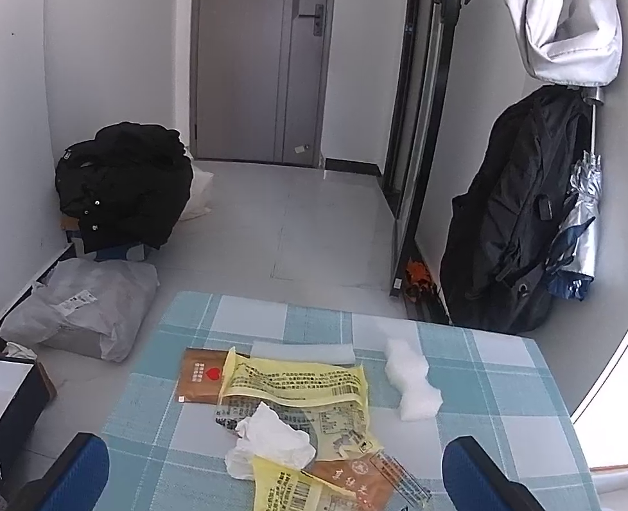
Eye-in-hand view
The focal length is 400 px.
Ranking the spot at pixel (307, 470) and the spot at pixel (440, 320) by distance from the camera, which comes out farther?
the spot at pixel (440, 320)
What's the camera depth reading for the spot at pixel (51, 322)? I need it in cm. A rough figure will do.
79 cm
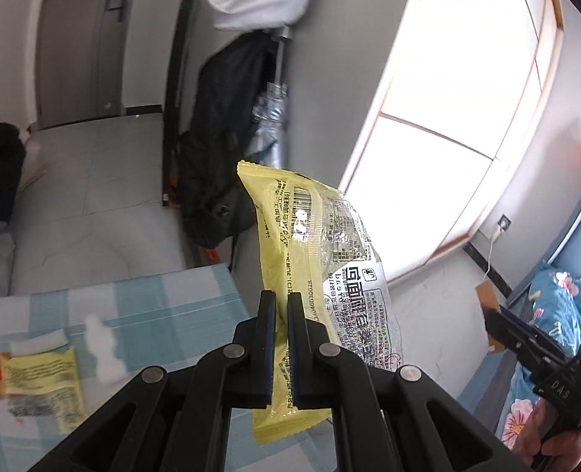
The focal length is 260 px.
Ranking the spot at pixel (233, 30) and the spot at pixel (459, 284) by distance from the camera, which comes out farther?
the spot at pixel (459, 284)
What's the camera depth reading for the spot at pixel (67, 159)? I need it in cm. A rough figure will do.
113 cm
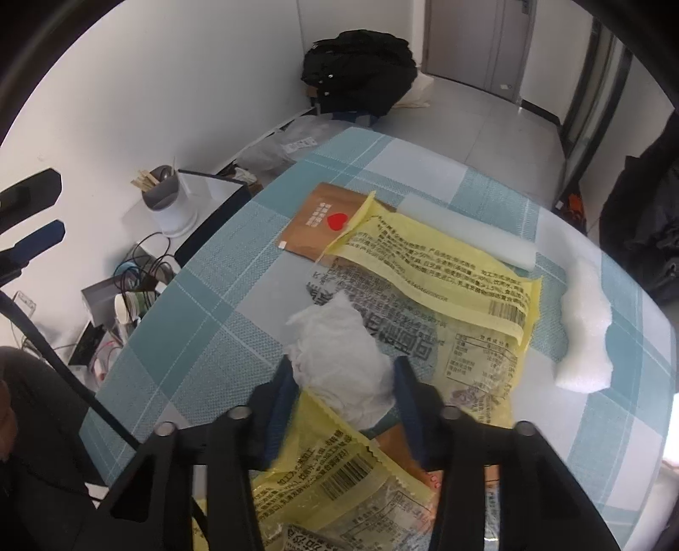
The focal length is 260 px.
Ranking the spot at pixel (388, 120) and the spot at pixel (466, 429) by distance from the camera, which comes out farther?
the spot at pixel (388, 120)
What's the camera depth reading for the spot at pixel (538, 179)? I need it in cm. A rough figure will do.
85 cm
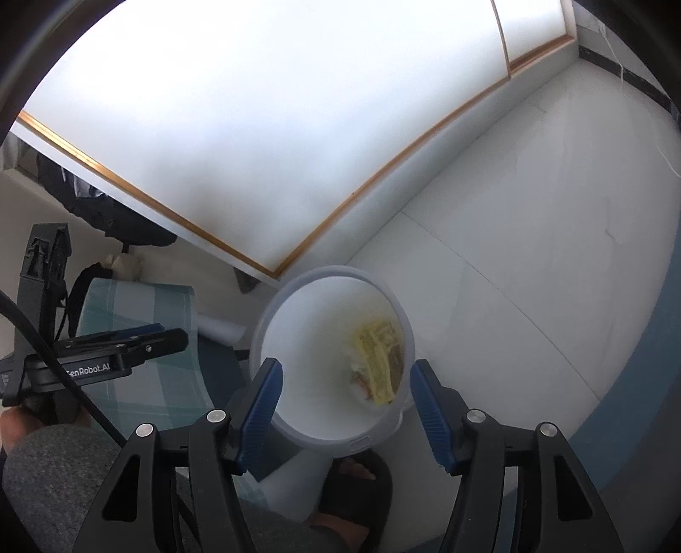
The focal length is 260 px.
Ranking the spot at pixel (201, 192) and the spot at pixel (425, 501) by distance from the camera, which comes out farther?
the spot at pixel (425, 501)
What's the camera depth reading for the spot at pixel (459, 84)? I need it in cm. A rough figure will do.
36 cm
